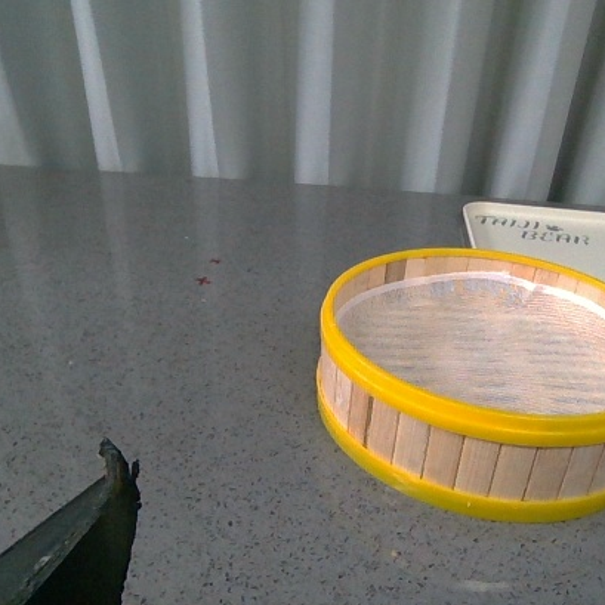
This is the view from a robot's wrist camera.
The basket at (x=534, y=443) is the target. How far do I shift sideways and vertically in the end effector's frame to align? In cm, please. 9.2 cm right, 10.4 cm down
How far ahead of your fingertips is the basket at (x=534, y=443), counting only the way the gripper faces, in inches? 5.8 in
